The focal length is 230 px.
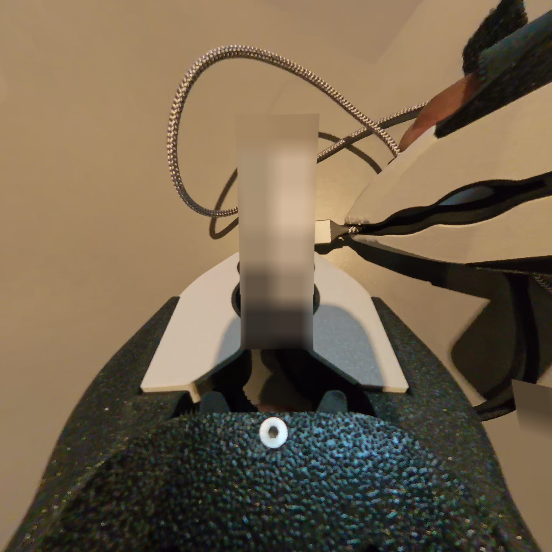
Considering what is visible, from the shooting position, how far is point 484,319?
0.447 feet

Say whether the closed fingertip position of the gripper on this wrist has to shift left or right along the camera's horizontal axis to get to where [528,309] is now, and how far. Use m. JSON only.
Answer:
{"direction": "right", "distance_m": 0.147}

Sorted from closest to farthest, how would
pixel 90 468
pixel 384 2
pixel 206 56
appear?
pixel 90 468, pixel 206 56, pixel 384 2

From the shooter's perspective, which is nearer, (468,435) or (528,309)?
(468,435)

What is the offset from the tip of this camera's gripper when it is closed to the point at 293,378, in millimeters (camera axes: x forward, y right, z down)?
(0, 11, 73)

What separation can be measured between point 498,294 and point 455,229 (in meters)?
0.073

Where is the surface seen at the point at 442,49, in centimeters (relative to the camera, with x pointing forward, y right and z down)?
(14.9, 10.7, -14.6)

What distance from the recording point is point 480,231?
9.4 centimetres

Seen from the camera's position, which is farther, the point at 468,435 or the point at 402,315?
the point at 402,315

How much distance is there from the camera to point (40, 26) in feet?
0.586

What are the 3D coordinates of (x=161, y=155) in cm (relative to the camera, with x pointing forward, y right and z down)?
(16.3, -8.0, -8.4)

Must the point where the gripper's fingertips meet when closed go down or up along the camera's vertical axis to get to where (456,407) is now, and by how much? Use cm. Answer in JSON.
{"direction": "down", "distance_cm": 4.3}

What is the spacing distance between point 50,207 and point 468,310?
0.288 m

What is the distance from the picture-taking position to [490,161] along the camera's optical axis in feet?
0.258

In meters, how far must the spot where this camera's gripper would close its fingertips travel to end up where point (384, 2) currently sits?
0.188

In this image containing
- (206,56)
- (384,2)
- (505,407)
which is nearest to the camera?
(206,56)

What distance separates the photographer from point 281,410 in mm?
144

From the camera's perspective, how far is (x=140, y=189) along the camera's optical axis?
163mm

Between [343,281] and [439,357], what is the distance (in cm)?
8.7

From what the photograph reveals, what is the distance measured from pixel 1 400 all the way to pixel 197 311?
0.630 feet

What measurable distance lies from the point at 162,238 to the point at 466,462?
0.174 m

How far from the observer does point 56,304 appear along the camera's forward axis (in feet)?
0.533

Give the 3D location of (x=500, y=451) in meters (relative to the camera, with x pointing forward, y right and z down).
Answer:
(0.131, 0.127, 0.099)

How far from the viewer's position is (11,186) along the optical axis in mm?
172

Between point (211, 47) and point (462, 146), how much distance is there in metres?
0.182

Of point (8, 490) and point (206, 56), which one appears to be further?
point (8, 490)

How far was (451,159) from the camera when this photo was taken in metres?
0.084
